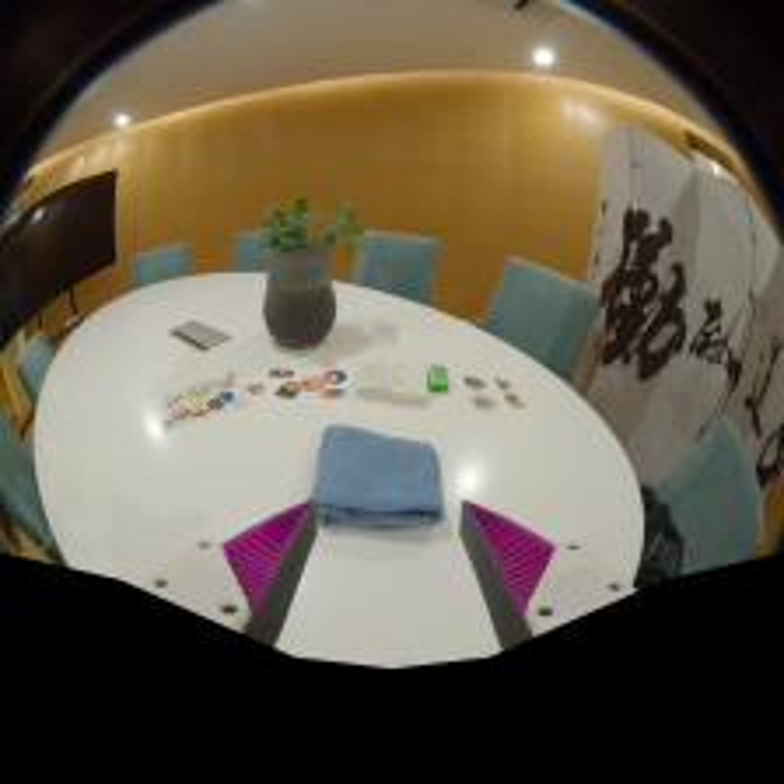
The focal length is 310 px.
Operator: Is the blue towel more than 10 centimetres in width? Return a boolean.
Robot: True
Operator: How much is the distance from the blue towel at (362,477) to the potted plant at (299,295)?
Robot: Best guess: 49.5 centimetres.
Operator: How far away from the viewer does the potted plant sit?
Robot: Its depth is about 70.9 centimetres.
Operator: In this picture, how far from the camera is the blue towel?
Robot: Approximately 42.4 centimetres.
